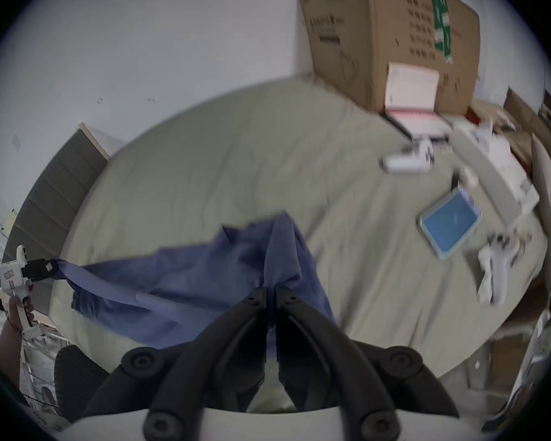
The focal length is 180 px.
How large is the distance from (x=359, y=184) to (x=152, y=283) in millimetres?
412

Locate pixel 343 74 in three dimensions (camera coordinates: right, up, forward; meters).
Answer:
(0.249, 0.521, 0.471)

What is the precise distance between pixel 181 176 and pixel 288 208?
308mm

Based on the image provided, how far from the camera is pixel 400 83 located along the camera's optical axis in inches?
12.80

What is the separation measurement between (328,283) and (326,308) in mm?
33

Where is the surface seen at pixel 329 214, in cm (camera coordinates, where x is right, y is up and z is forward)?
(8.5, 1.0, 27.5)

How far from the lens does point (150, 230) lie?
1.110 feet

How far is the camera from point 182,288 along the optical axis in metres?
0.243

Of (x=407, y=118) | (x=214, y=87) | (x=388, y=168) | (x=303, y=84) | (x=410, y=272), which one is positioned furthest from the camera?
(x=214, y=87)

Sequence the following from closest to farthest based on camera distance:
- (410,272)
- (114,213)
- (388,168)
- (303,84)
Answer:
(410,272) < (388,168) < (114,213) < (303,84)

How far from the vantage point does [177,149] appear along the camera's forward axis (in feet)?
1.695

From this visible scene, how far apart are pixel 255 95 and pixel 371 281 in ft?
2.563

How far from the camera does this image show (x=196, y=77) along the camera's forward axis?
69.4cm

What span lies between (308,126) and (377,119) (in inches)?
8.00

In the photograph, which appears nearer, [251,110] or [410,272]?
[410,272]

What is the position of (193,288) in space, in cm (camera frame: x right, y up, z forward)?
(-12.2, -10.3, 23.9)

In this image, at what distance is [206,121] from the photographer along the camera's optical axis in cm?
59.0

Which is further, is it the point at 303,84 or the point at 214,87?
the point at 214,87

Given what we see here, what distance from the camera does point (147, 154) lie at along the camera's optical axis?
0.588 m

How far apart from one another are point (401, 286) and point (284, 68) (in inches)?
41.61

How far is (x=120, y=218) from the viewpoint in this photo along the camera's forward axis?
0.399 meters

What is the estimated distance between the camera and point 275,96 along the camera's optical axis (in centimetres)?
58.3

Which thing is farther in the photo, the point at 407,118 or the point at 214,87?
the point at 214,87
